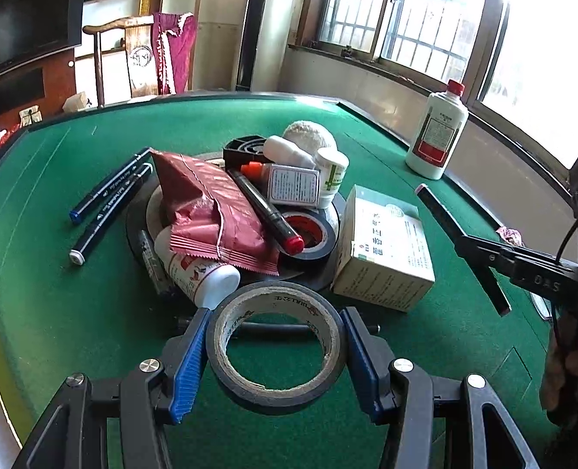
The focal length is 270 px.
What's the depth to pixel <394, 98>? 1.180 meters
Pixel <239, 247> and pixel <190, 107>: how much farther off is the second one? 0.289 meters
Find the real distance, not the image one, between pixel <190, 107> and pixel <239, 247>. 0.418 meters
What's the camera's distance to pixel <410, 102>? 1.111 meters
